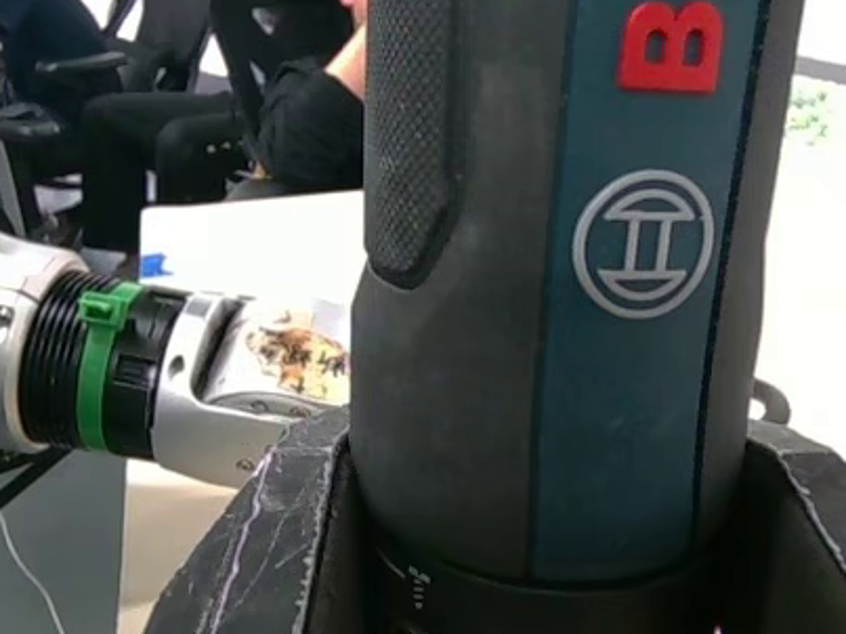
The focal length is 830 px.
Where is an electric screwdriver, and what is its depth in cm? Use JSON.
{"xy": [586, 5], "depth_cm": 5.7}
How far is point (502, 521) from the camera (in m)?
0.07
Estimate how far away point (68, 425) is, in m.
0.24
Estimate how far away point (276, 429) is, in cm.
23.1
